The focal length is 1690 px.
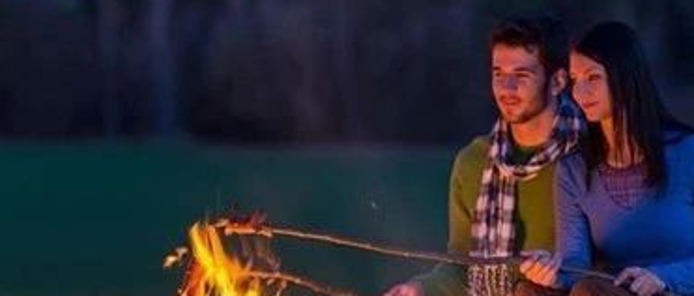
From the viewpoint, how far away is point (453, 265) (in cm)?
545

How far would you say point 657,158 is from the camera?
16.6 ft

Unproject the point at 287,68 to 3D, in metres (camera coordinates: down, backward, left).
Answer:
(-2.20, -46.61, 1.66)

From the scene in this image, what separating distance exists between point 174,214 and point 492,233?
21.9 m

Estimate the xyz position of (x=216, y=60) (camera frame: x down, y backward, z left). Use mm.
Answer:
(-2529, -48889, 3804)

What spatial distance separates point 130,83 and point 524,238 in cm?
4759

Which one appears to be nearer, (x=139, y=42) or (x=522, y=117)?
(x=522, y=117)

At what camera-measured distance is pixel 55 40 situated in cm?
5414

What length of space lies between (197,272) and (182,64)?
151ft

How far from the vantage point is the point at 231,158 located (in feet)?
126

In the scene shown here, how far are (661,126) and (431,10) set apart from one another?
141 feet

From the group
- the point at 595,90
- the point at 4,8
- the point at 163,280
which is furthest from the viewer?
the point at 4,8

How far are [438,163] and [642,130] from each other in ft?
114

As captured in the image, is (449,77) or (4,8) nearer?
(449,77)

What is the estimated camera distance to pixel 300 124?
4568cm

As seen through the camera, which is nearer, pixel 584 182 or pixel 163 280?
pixel 584 182

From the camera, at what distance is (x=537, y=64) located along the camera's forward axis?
5248 millimetres

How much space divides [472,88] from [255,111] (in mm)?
6003

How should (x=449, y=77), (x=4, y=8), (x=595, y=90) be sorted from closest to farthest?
(x=595, y=90)
(x=449, y=77)
(x=4, y=8)

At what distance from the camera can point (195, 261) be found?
511 cm

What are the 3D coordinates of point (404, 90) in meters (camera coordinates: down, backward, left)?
(-1.58, -46.78, -1.60)

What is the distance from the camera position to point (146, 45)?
52.4 m

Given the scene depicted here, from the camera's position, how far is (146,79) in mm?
51628
